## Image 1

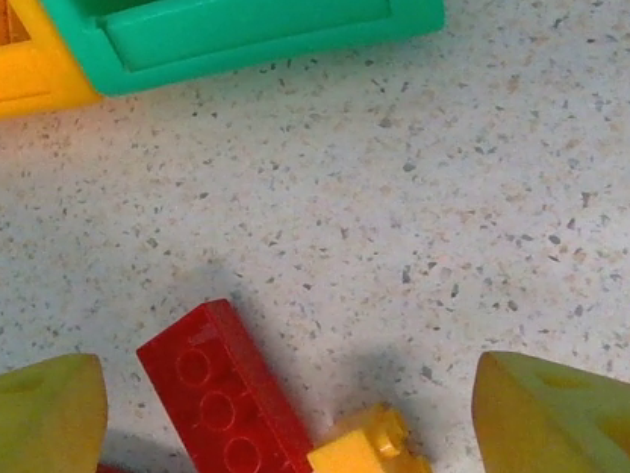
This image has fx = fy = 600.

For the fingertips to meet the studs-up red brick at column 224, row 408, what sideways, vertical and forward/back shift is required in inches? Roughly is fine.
Should be 1 in left, 3 in down and 3 in forward.
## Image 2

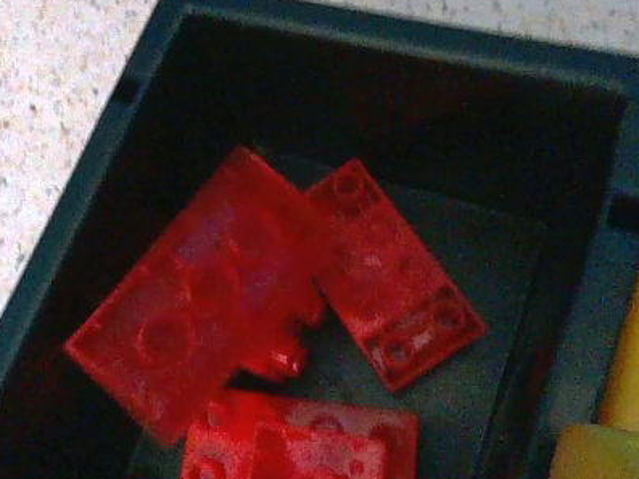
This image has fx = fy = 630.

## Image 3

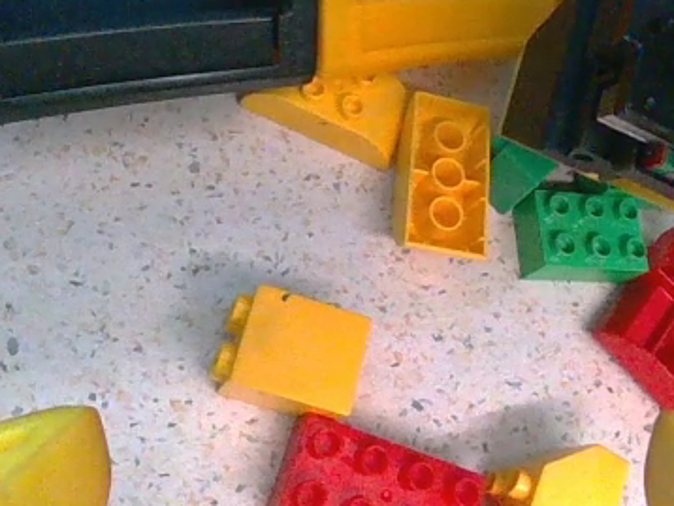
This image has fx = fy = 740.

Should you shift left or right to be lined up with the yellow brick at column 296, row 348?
Left, as far as I can tell.
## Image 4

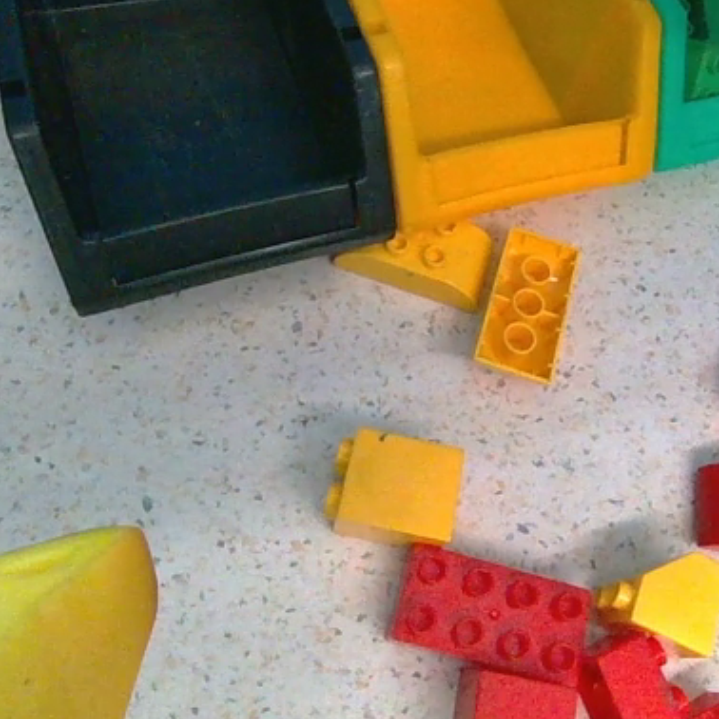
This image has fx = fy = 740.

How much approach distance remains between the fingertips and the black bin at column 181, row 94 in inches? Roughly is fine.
Something like 11 in.
